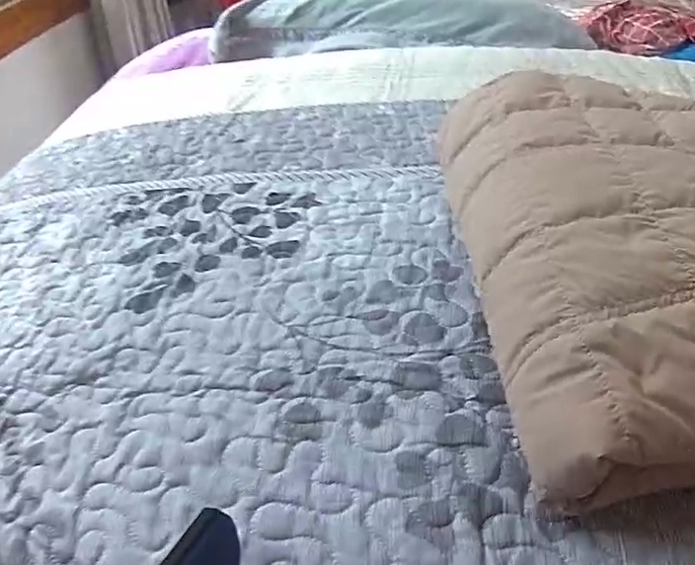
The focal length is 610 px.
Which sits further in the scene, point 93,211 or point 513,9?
point 513,9

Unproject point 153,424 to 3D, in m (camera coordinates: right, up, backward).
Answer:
(-0.102, -0.069, -0.292)

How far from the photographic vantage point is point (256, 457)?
268 millimetres

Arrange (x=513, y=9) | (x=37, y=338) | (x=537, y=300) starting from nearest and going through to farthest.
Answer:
1. (x=537, y=300)
2. (x=37, y=338)
3. (x=513, y=9)

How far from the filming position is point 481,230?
29.5 centimetres

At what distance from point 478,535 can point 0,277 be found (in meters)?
0.408

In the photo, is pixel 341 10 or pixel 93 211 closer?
pixel 93 211

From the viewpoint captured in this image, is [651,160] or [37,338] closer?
[651,160]

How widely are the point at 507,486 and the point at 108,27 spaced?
190.7 centimetres

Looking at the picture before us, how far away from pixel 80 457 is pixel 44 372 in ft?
0.262

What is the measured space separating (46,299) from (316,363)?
21.9 centimetres

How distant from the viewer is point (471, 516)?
0.228 m

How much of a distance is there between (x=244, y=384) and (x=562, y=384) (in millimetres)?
163

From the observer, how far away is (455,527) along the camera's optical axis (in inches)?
8.89

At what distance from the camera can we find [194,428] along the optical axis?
0.286 m

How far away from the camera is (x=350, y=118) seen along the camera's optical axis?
55.1 cm

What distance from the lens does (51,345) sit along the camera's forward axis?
1.160 ft

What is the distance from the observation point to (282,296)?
1.171 feet

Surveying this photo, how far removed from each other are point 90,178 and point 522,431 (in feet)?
1.548

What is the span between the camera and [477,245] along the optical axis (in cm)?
29.4

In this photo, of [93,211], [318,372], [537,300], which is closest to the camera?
[537,300]

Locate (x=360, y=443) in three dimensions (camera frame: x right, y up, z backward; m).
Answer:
(0.005, -0.072, -0.267)

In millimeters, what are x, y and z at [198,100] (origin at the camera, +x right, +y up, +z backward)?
(-178, 209, -663)
